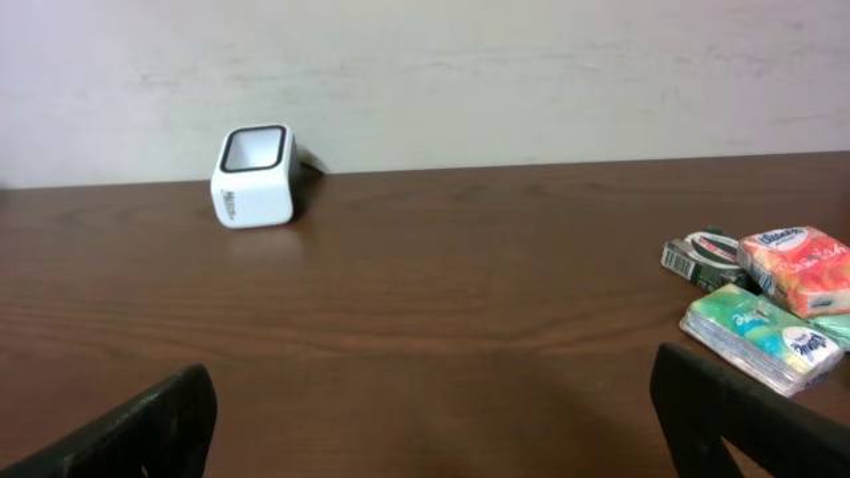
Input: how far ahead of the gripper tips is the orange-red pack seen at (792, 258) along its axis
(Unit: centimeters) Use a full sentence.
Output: In the pointing direction, the distance still to close between the jaws and the orange-red pack seen at (792, 258) is 20.3 cm.
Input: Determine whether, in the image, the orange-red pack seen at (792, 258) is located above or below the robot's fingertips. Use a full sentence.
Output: In the image, the orange-red pack seen at (792, 258) is above the robot's fingertips.
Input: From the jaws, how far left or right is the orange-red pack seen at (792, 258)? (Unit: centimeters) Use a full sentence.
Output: The lateral move that lines the hand up with the orange-red pack seen at (792, 258) is 26.6 cm to the right.
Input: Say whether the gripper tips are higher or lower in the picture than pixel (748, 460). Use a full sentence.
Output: In the picture, the gripper tips appear higher than pixel (748, 460).
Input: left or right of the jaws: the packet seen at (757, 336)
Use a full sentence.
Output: Horizontally, the packet seen at (757, 336) is offset from the gripper to the right.
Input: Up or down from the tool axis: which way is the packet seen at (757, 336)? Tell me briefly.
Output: It's down in the gripper's frame.
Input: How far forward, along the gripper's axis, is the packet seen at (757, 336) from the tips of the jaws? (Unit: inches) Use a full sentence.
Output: For the fingertips to be even with the packet seen at (757, 336), the arm must advance 6.0 in.
